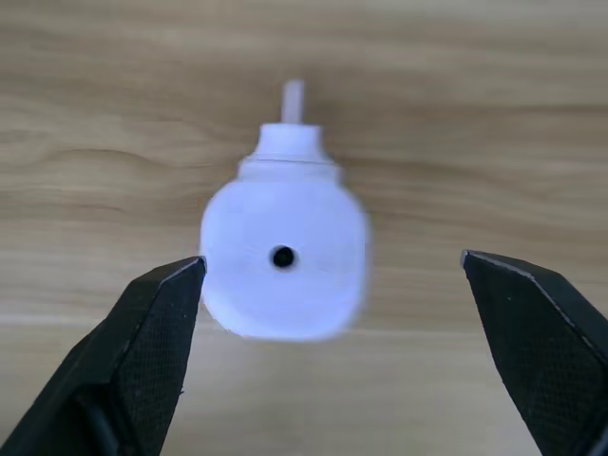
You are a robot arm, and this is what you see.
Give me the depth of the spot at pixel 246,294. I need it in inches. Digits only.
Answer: 4.3
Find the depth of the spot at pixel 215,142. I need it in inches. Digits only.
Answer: 5.5
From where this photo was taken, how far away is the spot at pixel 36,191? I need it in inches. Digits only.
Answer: 5.6
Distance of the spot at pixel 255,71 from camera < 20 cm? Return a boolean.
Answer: True
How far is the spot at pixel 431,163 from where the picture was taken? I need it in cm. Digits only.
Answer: 14.2
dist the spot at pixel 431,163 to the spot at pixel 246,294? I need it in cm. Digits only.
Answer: 8.6
